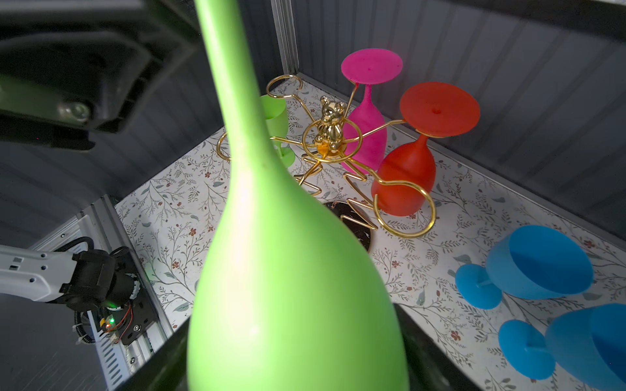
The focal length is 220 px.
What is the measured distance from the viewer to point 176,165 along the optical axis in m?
0.66

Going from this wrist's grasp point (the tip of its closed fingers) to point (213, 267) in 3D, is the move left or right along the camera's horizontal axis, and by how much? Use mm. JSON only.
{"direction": "left", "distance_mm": 24}

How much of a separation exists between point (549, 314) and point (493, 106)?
1.226 ft

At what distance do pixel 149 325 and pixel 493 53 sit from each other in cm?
83.2

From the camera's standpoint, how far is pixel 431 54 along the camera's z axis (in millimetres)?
486

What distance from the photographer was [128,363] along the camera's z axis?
417 millimetres

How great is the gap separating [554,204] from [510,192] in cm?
8.0

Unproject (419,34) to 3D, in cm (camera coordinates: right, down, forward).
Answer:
(25.9, -32.0, 47.9)

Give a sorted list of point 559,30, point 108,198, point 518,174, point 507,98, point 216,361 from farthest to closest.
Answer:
point 108,198
point 518,174
point 507,98
point 559,30
point 216,361

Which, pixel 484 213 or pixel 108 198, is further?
pixel 108 198

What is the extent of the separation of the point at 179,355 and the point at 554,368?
549mm

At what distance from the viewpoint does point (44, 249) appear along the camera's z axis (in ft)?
1.88

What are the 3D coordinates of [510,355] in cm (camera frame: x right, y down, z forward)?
(33.6, 24.9, 35.2)

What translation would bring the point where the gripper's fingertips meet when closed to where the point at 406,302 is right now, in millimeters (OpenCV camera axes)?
(198, 146, 315)

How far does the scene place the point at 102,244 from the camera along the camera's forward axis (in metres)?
0.56

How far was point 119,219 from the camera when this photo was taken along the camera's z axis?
589 mm

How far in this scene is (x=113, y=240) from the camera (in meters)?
0.56

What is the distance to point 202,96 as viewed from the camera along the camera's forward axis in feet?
2.25

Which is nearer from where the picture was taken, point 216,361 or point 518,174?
point 216,361

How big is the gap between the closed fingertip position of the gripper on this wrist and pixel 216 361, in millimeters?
44

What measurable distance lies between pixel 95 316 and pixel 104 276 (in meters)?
0.16

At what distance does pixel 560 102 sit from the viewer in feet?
1.25

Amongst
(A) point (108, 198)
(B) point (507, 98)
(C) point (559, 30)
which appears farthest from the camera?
(A) point (108, 198)

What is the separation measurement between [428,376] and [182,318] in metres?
0.51

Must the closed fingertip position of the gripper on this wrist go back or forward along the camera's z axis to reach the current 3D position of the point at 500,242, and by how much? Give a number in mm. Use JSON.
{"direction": "forward", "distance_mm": 212}

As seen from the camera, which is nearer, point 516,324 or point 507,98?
point 516,324

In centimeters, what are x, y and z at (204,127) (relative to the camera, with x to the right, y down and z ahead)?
(-32.9, -20.1, 74.6)
